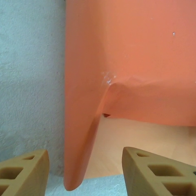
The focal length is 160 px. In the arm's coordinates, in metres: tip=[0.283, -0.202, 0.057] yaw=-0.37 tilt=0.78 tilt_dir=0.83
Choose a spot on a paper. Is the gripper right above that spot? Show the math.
Paper: pixel (138, 61)
Going straight down, the gripper lands at: (83, 154)
Offset right in the image ≈ 0.018 m
Offset up in the image ≈ 0.049 m
Image right, in the arm's axes = (cos(yaw), sin(yaw)) = (cos(-0.37), sin(-0.37)) = (0.932, -0.362)
Image up, in the arm's axes = (-sin(yaw), cos(yaw)) = (0.362, 0.932)
Move = offset right · image right + offset up · image up = 0.018 · (0.932, -0.362) + 0.049 · (0.362, 0.932) = (0.035, 0.039) m
Target = tip + move = (0.283, -0.202) + (0.035, 0.039) = (0.318, -0.163) m
Distance to move = √(0.035² + 0.039²) = 0.052 m
Lined up (within 0.02 m)? 0.052 ≥ 0.02, so no
